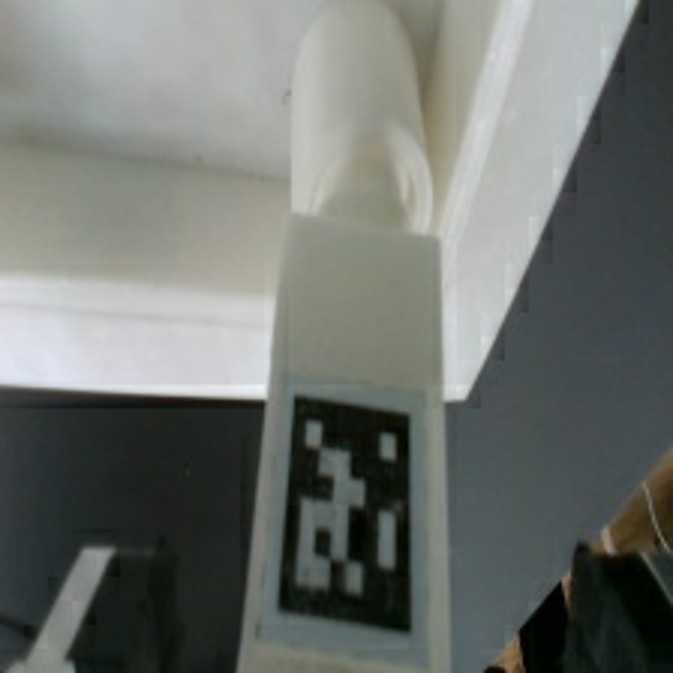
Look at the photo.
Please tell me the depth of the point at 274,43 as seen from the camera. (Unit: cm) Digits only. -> 12.0
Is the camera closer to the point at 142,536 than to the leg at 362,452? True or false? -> false
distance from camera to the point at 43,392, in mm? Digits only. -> 184
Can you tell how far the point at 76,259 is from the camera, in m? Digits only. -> 0.118
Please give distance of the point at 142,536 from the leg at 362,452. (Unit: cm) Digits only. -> 20.2
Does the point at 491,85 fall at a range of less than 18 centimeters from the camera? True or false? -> true
